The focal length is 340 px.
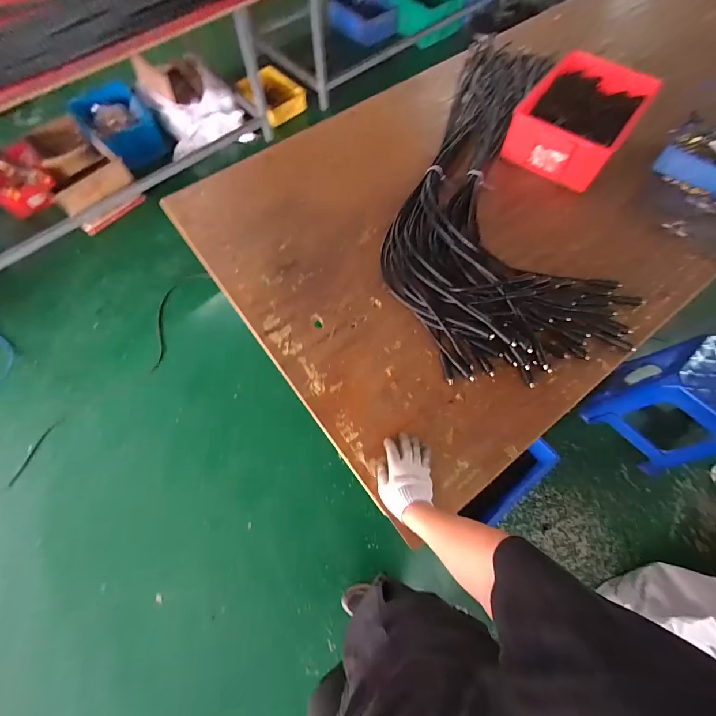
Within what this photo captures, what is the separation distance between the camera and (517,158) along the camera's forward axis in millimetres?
1082

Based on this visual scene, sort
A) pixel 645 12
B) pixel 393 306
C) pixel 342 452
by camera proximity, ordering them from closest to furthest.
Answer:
pixel 342 452, pixel 393 306, pixel 645 12

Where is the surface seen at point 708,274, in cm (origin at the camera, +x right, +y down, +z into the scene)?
(97.6, -23.2, 95.4)

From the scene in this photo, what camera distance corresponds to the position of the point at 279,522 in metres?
1.387

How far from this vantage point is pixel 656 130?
1386 millimetres

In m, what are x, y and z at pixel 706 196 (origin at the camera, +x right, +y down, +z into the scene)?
(1.082, -0.502, 1.064)

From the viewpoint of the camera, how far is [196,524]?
1.406 metres

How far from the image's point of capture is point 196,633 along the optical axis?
1258 mm

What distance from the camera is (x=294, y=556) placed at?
133.6 cm

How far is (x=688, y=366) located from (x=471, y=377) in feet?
3.204

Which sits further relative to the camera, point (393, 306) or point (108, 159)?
point (108, 159)

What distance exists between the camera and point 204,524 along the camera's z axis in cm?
140.5

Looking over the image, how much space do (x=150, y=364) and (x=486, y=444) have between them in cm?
156.8

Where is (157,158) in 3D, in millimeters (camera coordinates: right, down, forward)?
(-1231, -1220, 2099)

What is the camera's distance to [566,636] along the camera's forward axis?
0.214 metres

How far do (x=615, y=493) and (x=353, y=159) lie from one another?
163.8 centimetres

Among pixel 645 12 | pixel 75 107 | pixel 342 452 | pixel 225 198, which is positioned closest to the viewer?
pixel 342 452

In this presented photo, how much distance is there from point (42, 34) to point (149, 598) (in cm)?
213.9

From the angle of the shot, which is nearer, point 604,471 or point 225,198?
point 225,198

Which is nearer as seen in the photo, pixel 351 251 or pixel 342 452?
pixel 342 452

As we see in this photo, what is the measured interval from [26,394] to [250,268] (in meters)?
1.474

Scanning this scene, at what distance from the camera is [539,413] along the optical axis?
793mm

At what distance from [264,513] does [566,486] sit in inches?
48.62
